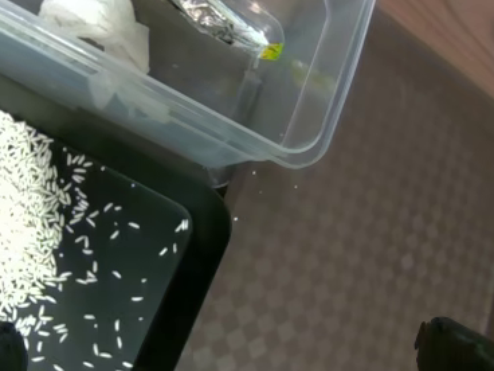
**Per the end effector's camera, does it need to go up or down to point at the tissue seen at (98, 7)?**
up

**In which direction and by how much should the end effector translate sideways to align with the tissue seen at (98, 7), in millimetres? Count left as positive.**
68

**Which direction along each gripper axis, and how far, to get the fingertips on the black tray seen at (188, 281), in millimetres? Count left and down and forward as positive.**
(19, 106, 157)

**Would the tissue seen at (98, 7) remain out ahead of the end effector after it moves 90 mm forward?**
Yes.

